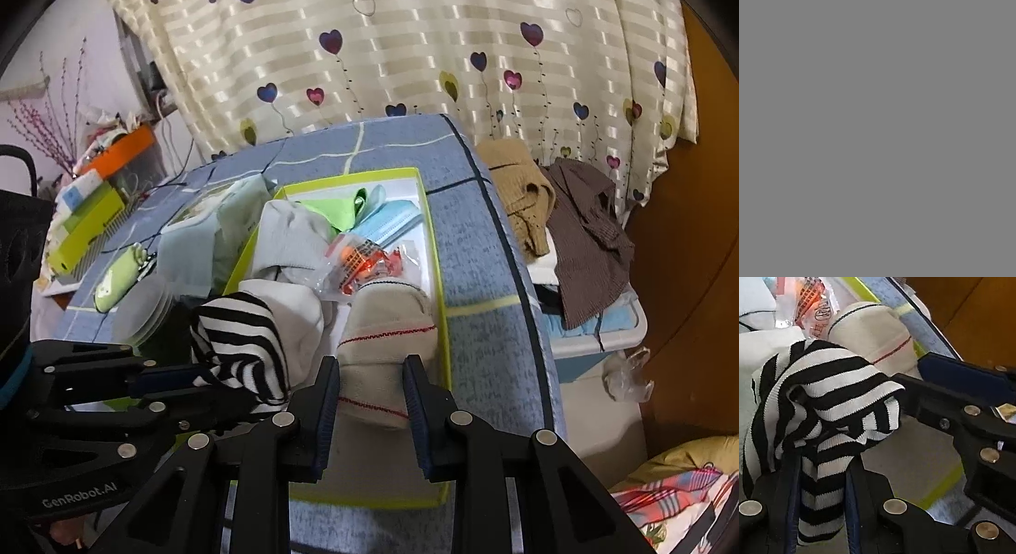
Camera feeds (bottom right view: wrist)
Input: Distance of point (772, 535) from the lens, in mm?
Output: It's about 71 millimetres away.
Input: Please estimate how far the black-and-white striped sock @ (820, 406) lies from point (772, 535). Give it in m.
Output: 0.046 metres
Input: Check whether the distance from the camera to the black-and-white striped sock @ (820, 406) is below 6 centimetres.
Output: no
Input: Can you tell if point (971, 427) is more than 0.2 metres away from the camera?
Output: no
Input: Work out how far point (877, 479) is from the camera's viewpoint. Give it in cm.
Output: I'd say 9.9 centimetres.
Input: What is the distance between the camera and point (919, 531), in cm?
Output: Maybe 7.5 centimetres.
